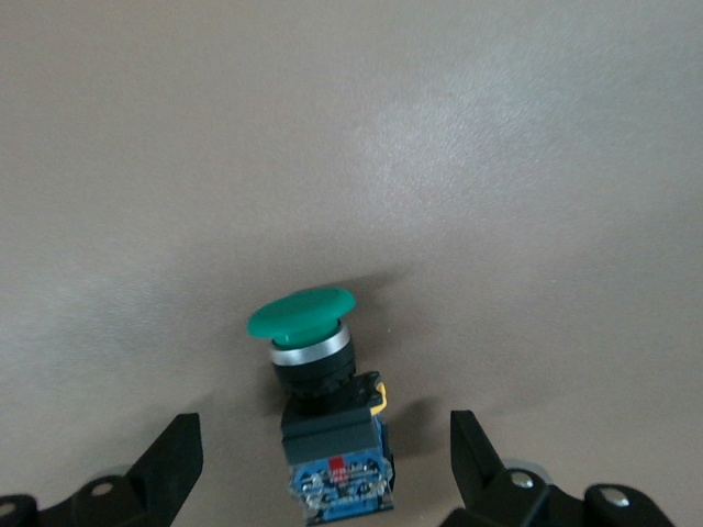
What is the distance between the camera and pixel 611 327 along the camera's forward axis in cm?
16.6

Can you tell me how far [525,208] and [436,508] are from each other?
129 mm

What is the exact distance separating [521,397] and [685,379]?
6.5 cm

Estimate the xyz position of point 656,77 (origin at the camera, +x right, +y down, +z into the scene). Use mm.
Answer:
(112, -70, 156)

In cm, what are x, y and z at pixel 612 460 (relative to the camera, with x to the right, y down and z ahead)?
(10.6, 8.0, 17.2)

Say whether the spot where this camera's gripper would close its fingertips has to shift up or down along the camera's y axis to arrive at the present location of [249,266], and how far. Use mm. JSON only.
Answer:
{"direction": "up", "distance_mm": 59}

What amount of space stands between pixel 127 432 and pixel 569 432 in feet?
0.60

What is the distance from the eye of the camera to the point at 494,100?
0.16 m

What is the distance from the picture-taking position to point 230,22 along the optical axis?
0.16 m

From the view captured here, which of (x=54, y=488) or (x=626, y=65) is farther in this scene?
(x=54, y=488)

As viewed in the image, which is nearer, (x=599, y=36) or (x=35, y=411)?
(x=599, y=36)

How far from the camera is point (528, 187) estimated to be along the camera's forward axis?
0.16 meters

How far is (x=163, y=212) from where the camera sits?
0.17 meters

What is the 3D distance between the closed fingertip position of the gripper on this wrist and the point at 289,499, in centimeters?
4.6

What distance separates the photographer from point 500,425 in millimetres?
172

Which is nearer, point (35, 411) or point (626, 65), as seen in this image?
point (626, 65)

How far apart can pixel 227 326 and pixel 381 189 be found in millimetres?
82

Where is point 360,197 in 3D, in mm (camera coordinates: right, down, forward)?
(3, -26, 164)

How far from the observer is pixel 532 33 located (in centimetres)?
15.6

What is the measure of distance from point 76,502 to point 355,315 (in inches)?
4.06

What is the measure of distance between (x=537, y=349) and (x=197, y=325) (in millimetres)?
137

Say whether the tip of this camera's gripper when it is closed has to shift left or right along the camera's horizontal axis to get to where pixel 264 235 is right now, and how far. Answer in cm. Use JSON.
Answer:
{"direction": "left", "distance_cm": 2.5}

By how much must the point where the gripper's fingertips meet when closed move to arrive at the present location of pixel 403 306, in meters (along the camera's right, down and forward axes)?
(0.030, -0.043, 0.005)

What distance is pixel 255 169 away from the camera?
0.540 ft

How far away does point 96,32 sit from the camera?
16.1cm
